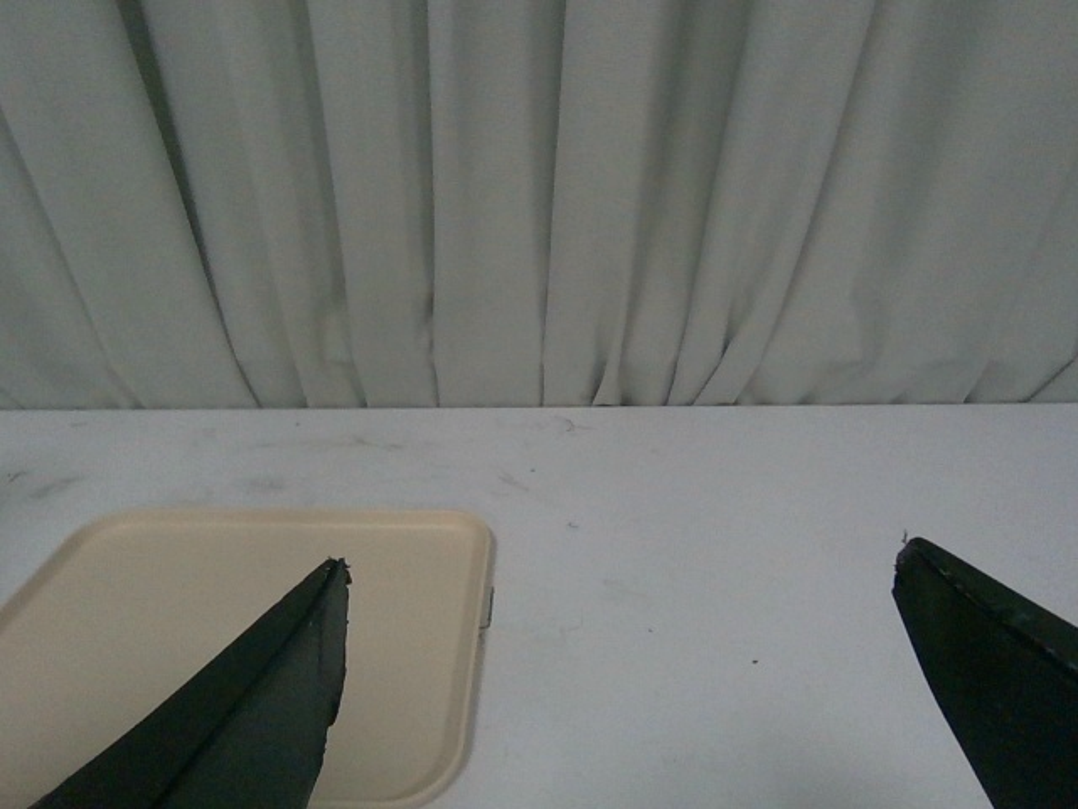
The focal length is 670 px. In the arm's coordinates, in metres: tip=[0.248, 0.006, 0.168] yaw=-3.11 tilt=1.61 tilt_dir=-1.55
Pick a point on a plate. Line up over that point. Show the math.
Plate: pixel (403, 675)
Going straight down, the gripper lands: below the picture
Error right in the picture ~ -0.090 m
Error up in the picture ~ 0.195 m
Picture right, in the arm's axes = (cos(yaw), sin(yaw)) = (cos(-3.11), sin(-3.11)) = (-1.000, -0.032)
Picture up, in the arm's axes = (-sin(yaw), cos(yaw)) = (0.032, -1.000)
Move = error right * picture right + error up * picture up = -0.090 * (-1.000, -0.032) + 0.195 * (0.032, -1.000) = (0.096, -0.192) m
New position = tip + move = (0.248, 0.006) + (0.096, -0.192) = (0.344, -0.186) m
Distance to move = sqrt(0.096**2 + (-0.192)**2) = 0.215 m
Lined up to begin with (within 0.02 m)? 0.215 >= 0.02, so no
